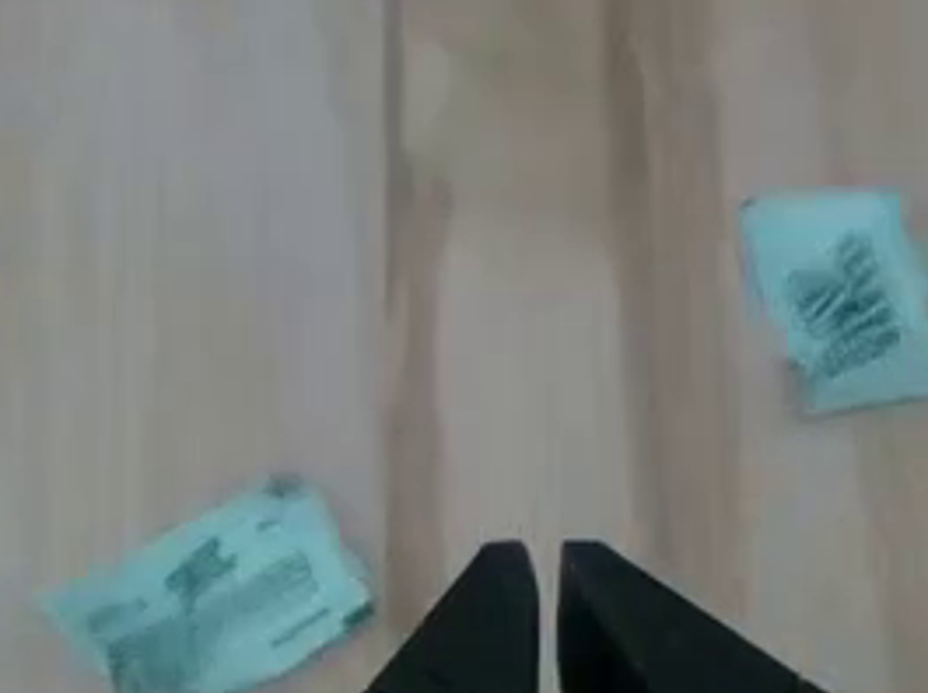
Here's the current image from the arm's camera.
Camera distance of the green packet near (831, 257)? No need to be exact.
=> 0.23m
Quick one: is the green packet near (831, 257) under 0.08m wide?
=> yes
